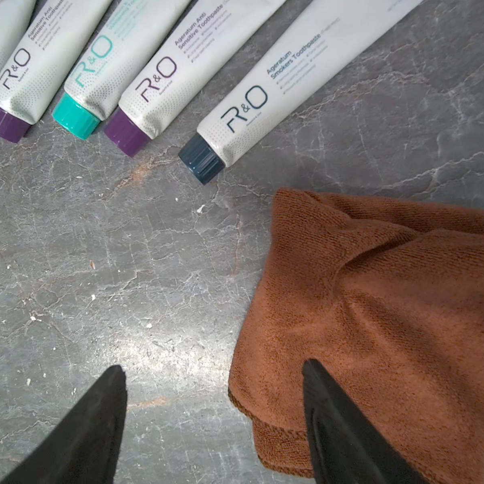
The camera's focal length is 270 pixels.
(1) Toward the tube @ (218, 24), does the brown cloth @ (415, 293) need to move up or down in the image?
Solution: up
(2) Answer right or left: where is the tube relative to the brown cloth @ (415, 293) in the photo?
Solution: left
(3) do the fingertips undershoot the tube when the gripper goes 70 mm forward? Return a boolean.
Solution: True
(4) Suppose the gripper extends 95 mm forward. Do the fingertips end up beyond the point level with the brown cloth @ (415, 293)? Return a boolean.
Solution: True
